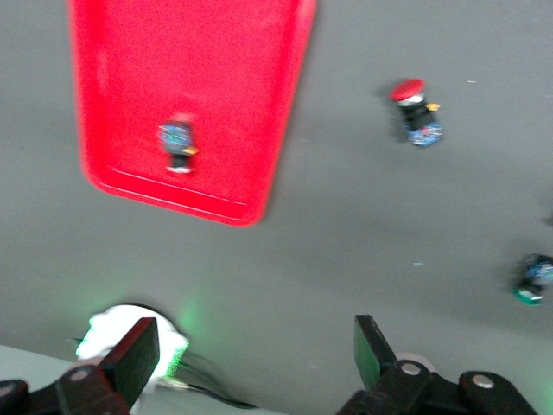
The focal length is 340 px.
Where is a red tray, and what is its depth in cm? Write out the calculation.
Location: (218, 60)
Endpoints: (78, 112), (289, 112)
Size in pixels = 289 - 78 = 211 px
True size ≈ 27.7 cm
Depth = focal length * true size / size in pixels = 340 * 27.7 / 211 = 44.6 cm
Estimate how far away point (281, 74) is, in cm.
41.2
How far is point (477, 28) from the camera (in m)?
0.370
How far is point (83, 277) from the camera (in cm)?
62.6
